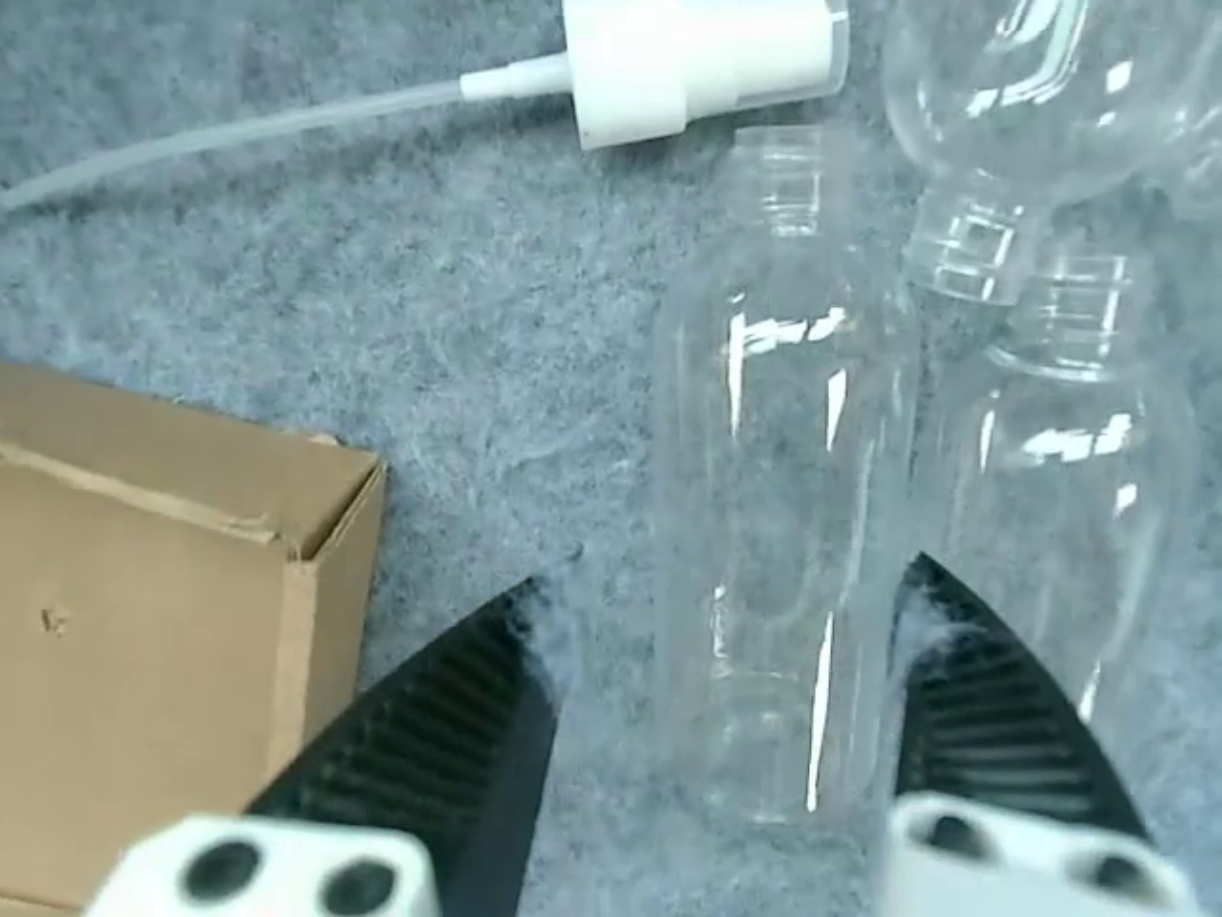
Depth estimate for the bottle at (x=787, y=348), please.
158 millimetres
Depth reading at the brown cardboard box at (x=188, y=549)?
180 millimetres
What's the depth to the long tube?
153 millimetres
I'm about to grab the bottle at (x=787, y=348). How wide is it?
48 millimetres
